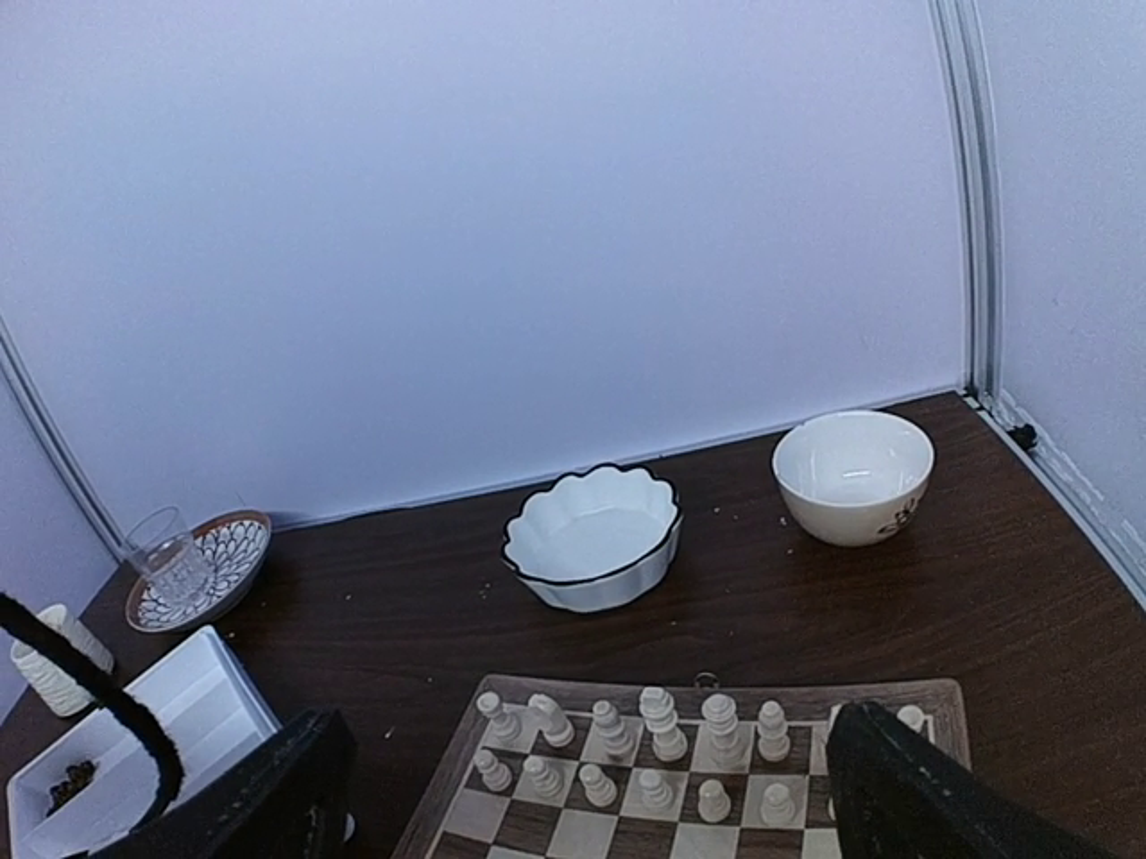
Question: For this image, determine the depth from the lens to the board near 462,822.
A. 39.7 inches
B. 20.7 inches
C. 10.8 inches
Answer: C.

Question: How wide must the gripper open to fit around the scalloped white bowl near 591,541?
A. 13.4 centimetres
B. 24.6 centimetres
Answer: A.

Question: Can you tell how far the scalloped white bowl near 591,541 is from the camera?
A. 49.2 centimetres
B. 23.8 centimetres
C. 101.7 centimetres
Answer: A.

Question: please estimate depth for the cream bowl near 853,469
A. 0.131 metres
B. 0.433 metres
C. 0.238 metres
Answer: B.

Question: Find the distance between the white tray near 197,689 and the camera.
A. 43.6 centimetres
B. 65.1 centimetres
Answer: A.

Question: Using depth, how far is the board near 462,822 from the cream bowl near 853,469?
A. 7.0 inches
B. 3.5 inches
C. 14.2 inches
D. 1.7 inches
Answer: C.

